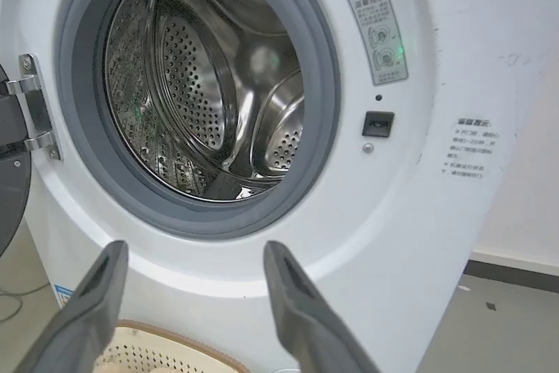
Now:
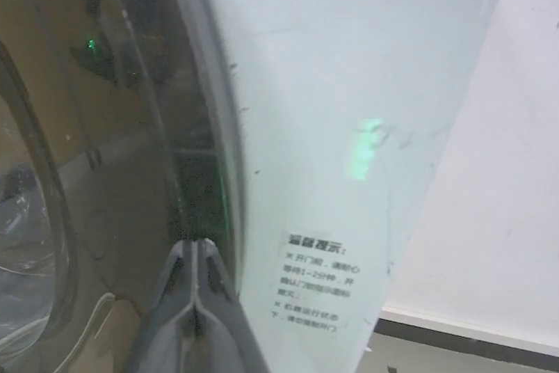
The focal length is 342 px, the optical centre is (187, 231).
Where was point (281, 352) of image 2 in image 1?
[444, 197]
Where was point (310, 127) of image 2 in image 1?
[476, 58]
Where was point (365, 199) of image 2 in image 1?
[504, 94]
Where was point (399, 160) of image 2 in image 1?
[523, 71]
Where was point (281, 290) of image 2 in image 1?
[449, 154]
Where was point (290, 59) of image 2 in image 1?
[468, 25]
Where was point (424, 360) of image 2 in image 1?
[523, 300]
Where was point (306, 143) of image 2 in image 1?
[473, 66]
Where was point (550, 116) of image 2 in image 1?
out of view
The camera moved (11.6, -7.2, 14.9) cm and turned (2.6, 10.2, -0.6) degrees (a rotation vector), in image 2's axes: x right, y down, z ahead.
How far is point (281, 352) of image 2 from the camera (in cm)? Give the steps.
Match in image 1: (444, 197)
Lens distortion: too large to triangulate
Depth by eye ≈ 16.5 cm
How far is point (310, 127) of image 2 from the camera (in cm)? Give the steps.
Match in image 1: (476, 58)
Lens distortion: too large to triangulate
Depth by eye ≈ 11.5 cm
